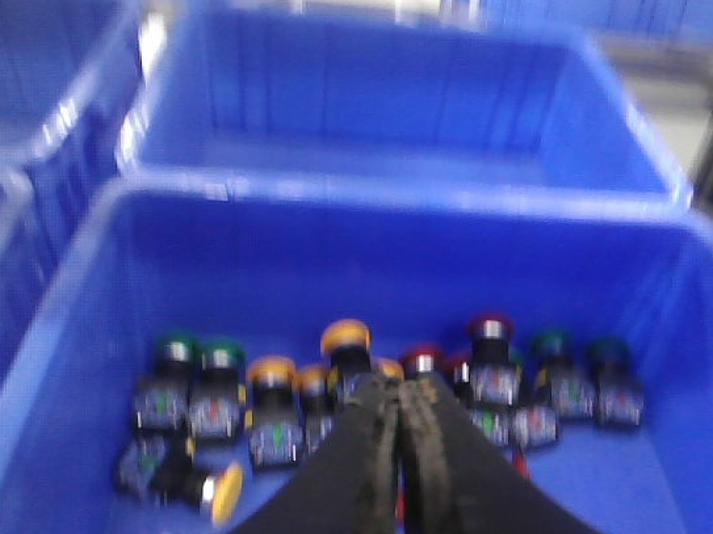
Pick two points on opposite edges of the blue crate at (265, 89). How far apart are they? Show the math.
Real span ≈ 42.6 cm
Edge pixels: (148, 83), (643, 118)
Span in the image = √((643 − 148)² + (118 − 83)²) = 496 px
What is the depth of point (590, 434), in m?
0.514
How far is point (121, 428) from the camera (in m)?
0.433
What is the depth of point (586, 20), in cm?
127.0
